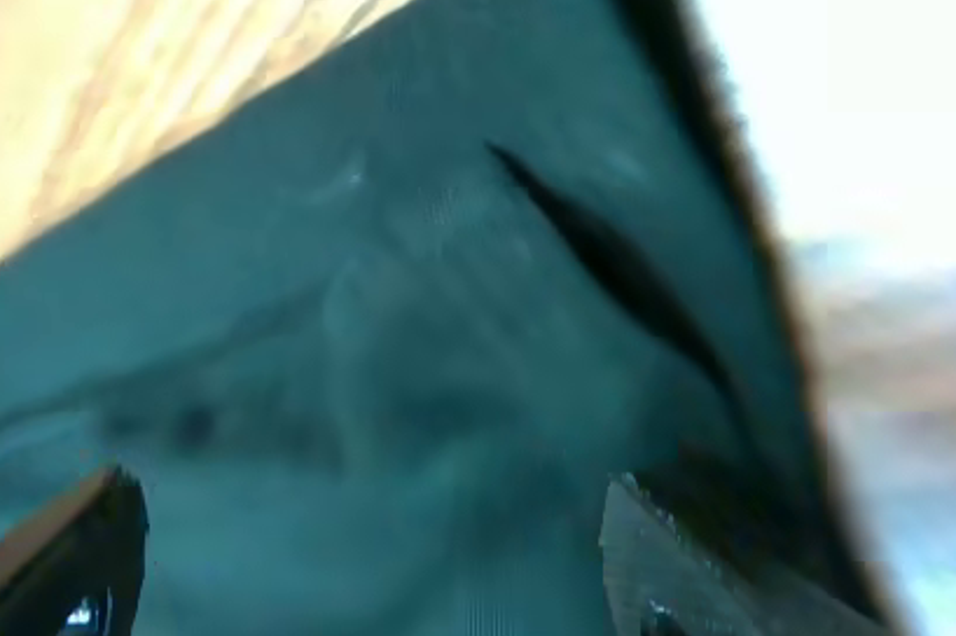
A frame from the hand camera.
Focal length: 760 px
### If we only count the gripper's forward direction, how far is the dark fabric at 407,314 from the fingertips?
The axial distance from the jaws to the dark fabric at 407,314 is 0.049 meters.

